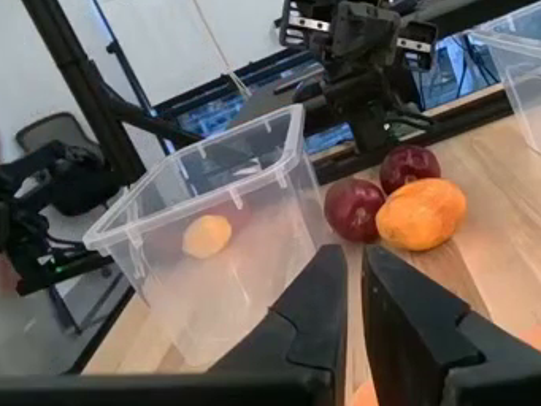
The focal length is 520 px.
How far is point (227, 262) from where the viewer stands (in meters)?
0.43

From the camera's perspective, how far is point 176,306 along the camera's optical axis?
0.45 m

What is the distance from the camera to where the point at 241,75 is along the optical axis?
11.145ft

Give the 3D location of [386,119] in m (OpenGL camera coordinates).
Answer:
(0.170, 0.122, -0.739)

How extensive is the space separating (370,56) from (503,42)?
5.51 inches

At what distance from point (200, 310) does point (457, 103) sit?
0.59 m

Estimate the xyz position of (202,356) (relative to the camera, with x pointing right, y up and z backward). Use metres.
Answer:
(-0.060, -0.136, -0.474)

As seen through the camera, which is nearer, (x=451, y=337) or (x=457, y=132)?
(x=451, y=337)

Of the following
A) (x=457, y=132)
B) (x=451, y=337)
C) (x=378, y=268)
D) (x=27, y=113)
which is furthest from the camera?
(x=27, y=113)

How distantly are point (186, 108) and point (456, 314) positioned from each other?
3586 mm

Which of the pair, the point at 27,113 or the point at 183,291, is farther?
the point at 27,113

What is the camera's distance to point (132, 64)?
11.390 feet

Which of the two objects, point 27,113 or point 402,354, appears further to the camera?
point 27,113

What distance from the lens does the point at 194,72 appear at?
3.44 m

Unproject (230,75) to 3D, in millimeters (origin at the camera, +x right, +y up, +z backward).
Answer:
(-254, 841, -3386)

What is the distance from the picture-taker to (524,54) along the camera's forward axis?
1.457ft

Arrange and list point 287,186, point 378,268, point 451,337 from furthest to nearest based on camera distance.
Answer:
point 287,186 → point 378,268 → point 451,337

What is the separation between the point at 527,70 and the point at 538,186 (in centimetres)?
11.6

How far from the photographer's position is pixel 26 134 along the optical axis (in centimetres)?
315.1

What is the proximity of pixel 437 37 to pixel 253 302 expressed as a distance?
1.212ft

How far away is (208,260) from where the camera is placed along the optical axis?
1.398 ft

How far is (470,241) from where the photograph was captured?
18.04 inches

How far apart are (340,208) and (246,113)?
0.82 m
